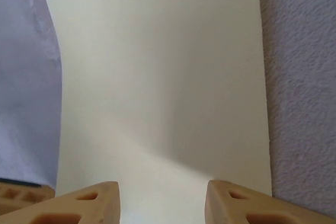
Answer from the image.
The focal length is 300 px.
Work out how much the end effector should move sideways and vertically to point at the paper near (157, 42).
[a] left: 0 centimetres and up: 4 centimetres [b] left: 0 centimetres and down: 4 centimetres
a
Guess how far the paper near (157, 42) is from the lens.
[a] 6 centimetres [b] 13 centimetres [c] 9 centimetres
c
